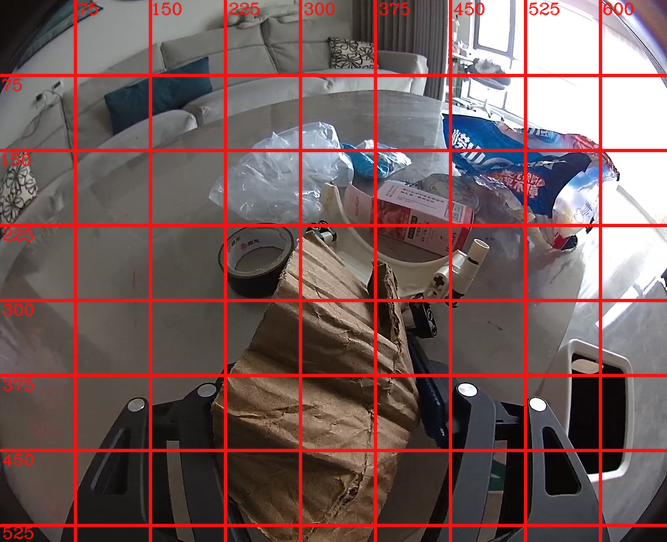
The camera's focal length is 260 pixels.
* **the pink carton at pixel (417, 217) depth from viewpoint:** 16 cm
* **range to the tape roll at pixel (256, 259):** 17 cm
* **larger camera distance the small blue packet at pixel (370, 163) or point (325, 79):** Point (325, 79)
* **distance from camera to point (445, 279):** 10 cm
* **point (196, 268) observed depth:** 16 cm
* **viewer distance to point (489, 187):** 19 cm
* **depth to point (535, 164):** 13 cm
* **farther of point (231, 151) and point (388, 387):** Point (231, 151)
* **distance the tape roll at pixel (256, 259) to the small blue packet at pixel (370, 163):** 14 cm
